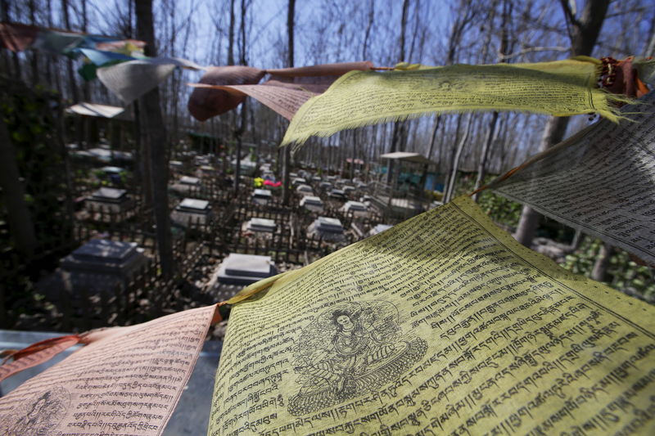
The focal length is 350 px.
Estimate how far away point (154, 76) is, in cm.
226.4
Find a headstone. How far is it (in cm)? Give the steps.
Location: (102, 265)
Edge pixels: (65, 272), (145, 256)
Apparent span = sqrt((145 - 65)^2 + (272 - 256)^2) = 82 px
True span ≈ 98.6 cm
Distance from the camera = focal length * true span / apparent span = 350 * 98.6 / 82 = 420.9 cm
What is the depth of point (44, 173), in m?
5.081
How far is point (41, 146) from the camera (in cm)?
499.7
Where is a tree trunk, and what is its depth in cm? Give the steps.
Location: (529, 212)
Edge pixels: (522, 243), (558, 117)
Apparent span = sqrt((558 - 522)^2 + (243 - 117)^2) = 131 px
True span ≈ 117.4 cm
Distance from the camera = focal length * true span / apparent span = 350 * 117.4 / 131 = 313.7 cm
